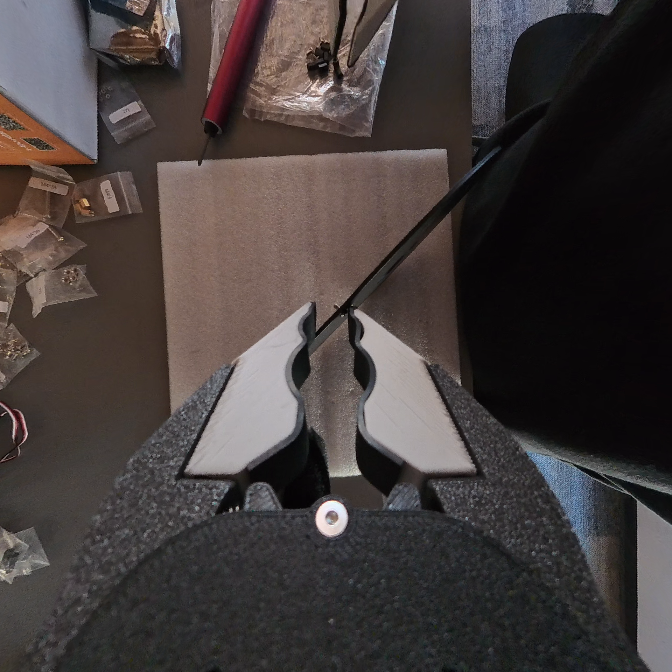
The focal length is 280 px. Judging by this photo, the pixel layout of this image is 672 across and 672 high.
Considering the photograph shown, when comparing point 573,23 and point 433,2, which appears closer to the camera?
point 433,2

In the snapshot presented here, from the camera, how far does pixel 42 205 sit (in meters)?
0.271

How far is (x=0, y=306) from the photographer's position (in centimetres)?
27.1

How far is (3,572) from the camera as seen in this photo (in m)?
0.262

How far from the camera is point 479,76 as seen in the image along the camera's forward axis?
4.456 ft

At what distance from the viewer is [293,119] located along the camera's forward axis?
27.6cm

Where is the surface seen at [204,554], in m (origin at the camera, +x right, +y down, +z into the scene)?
(-0.022, 0.036, 0.047)

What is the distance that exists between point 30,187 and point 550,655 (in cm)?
43.6

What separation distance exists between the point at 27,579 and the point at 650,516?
1806 millimetres

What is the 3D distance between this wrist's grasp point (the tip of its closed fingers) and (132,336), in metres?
0.232

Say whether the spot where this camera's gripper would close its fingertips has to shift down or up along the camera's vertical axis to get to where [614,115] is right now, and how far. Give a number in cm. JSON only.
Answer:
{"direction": "up", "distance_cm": 9.3}

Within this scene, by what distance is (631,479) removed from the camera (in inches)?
6.60

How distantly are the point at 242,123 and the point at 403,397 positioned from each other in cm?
31.8

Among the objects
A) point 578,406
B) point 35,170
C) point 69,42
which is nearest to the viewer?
point 578,406

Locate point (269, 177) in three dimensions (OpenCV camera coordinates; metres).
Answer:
(-0.065, -0.154, 0.275)

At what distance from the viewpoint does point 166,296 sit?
0.273 m

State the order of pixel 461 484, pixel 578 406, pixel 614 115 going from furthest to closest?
pixel 578 406
pixel 614 115
pixel 461 484

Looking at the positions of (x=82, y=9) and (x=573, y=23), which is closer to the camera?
(x=82, y=9)

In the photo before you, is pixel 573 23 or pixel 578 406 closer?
pixel 578 406

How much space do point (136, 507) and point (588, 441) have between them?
23.4 centimetres

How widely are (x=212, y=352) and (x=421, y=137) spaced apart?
0.294 meters

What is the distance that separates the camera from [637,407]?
146mm

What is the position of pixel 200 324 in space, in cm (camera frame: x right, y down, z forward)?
(-13.2, -1.1, 27.3)

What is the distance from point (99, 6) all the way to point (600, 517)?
2020 millimetres

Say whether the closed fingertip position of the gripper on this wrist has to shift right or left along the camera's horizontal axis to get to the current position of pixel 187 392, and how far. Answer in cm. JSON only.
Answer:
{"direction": "left", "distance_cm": 14.3}

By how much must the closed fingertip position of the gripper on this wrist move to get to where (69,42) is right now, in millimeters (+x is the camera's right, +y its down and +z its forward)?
(-230, -239, 91)

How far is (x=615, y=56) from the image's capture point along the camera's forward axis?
138mm
